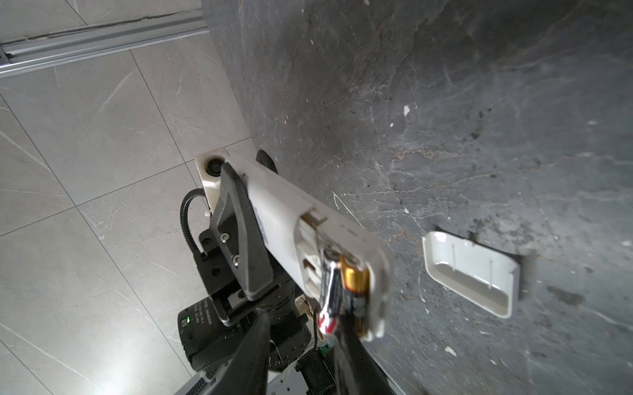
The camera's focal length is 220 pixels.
depth from camera for the white battery cover at x=469, y=270
Measure in cm.
about 15.5 cm
Calculate the distance from the white battery cover at x=469, y=270 to point x=461, y=32. Measure in cm.
about 13.8 cm
From this vantage point, how far off is point x=427, y=370? Measure in cm.
about 26.8 cm
Give me the range from the camera to point x=285, y=369. Measure in cm.
about 23.6 cm
